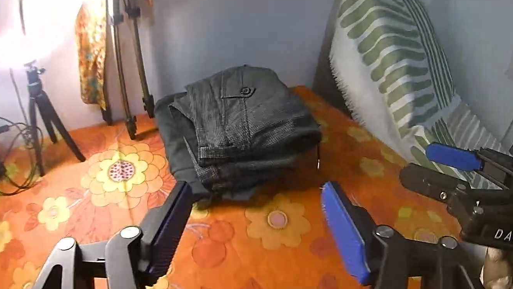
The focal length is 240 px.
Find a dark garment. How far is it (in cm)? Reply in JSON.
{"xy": [243, 125], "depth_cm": 36.7}
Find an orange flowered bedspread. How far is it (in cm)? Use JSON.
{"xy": [256, 288], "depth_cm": 24.1}
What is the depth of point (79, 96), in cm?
40.9
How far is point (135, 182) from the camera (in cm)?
35.8
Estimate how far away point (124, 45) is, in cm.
41.2
